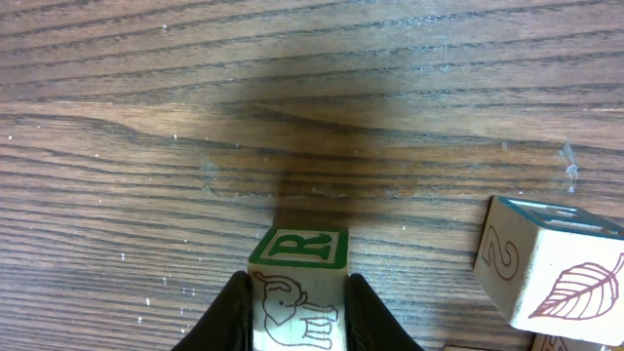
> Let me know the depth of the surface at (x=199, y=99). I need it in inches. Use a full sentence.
The surface at (x=199, y=99) sits 4.5 inches from the camera.
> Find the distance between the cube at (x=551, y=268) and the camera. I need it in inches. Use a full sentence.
Relative to the camera, the cube at (x=551, y=268) sits at a depth of 3.2 inches.
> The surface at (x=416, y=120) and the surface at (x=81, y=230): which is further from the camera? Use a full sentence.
When the surface at (x=416, y=120) and the surface at (x=81, y=230) are compared by camera distance, the farther is the surface at (x=81, y=230).
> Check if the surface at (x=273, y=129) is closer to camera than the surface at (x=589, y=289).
No.
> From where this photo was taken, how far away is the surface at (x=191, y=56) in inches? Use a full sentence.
In this image, the depth of the surface at (x=191, y=56) is roughly 4.4 inches.
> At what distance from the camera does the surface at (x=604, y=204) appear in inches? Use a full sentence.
The range from the camera to the surface at (x=604, y=204) is 4.2 inches.
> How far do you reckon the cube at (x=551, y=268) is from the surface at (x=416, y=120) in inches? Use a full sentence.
As the crow flies, the cube at (x=551, y=268) to the surface at (x=416, y=120) is 2.2 inches.
